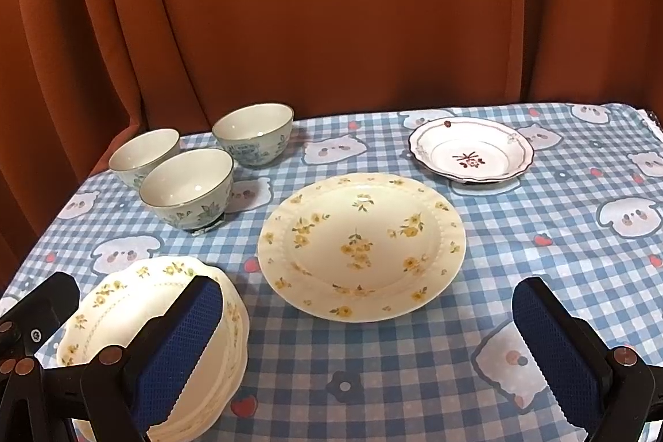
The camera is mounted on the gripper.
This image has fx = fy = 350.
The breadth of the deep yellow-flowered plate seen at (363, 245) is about 20.2 cm.
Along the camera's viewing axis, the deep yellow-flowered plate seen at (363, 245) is 36.9 cm out.
